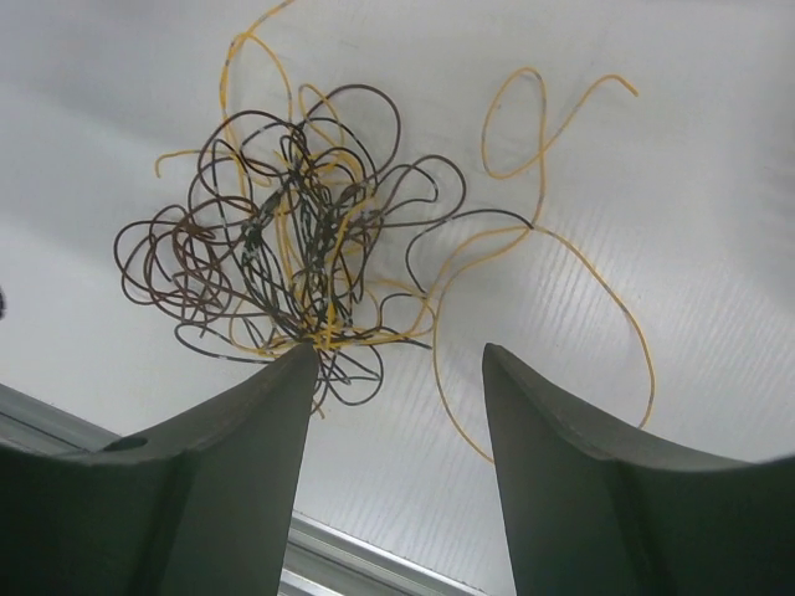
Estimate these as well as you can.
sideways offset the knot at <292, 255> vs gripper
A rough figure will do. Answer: Left: 61 mm.
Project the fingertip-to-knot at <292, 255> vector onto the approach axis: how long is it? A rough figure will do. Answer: Approximately 120 mm.
